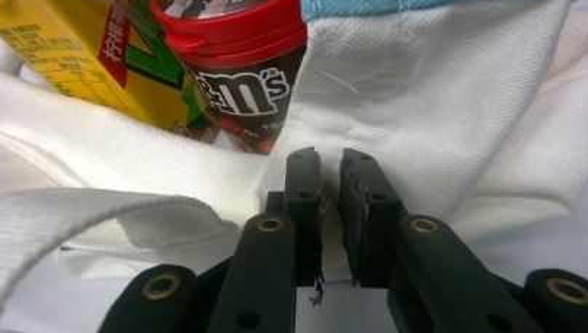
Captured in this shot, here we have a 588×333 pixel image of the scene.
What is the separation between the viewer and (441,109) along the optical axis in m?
0.095

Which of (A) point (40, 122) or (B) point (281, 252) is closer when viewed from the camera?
(B) point (281, 252)

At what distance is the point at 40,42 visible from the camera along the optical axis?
108 millimetres

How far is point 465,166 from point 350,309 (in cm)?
6.2

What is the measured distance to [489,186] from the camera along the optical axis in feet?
0.358

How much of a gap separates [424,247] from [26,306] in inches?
6.44

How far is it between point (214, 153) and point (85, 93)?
0.059 m

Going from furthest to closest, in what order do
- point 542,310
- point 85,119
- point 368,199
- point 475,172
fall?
1. point 85,119
2. point 475,172
3. point 368,199
4. point 542,310

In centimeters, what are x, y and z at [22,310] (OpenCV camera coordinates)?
(-11.5, 6.1, 13.5)

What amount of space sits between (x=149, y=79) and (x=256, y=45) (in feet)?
0.195

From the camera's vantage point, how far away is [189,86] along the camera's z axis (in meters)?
0.145

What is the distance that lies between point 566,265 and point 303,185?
9.9 cm

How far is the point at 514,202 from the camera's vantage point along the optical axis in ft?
0.360

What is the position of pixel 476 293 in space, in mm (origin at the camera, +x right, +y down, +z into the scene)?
(30, 20, 51)

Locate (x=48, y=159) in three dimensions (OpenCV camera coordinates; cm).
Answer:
(-10.1, -0.3, 13.0)

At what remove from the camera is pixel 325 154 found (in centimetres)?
9.5

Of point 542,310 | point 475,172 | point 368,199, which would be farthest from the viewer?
point 475,172

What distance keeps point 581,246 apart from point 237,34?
5.26 inches

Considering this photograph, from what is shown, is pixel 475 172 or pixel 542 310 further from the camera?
pixel 475 172

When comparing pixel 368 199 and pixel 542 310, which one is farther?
pixel 368 199

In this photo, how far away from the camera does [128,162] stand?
120 mm

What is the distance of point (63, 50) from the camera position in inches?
4.22

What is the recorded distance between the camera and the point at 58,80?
12.2cm
